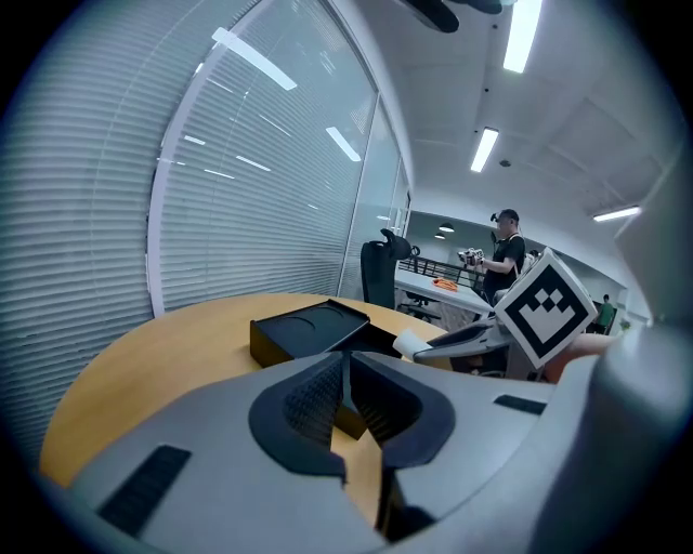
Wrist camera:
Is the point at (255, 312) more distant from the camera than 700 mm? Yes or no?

No

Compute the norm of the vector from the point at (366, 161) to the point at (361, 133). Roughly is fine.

23 cm

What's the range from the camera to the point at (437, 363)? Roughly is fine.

15 cm

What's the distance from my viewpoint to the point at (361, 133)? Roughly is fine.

96 cm

